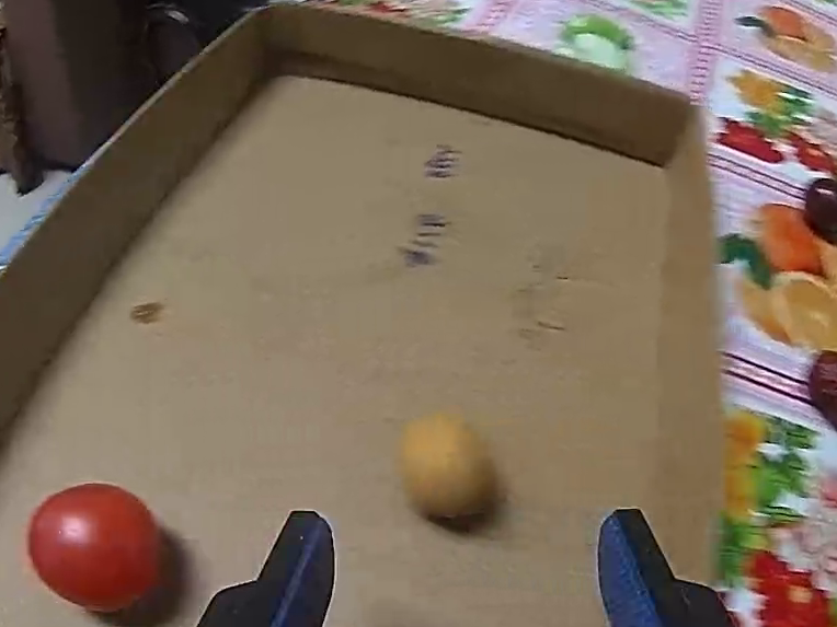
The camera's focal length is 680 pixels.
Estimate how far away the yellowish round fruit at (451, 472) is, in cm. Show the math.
Real span ≈ 2.4 cm
Opposite edges: (402, 488), (494, 460)
Span in the image = sqrt((494 - 402)^2 + (488 - 460)^2) = 96 px
Depth = focal length * real span / span in the image = 680 * 2.4 / 96 = 17.0 cm
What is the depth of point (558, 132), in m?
0.292
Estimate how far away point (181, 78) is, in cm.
23.5
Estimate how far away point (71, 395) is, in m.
0.188
